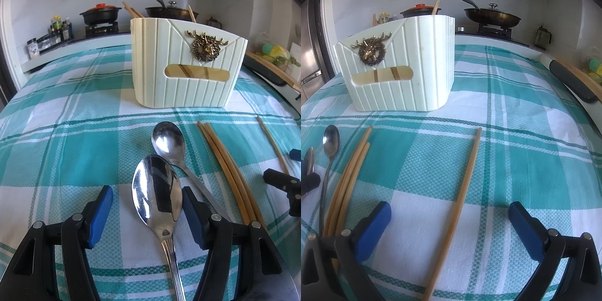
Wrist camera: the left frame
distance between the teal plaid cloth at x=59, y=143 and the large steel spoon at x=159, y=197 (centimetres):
13.8
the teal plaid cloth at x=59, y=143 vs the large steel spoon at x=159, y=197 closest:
large steel spoon
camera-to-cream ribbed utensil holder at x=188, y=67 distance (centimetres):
15.1
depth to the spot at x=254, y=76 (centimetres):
37.4
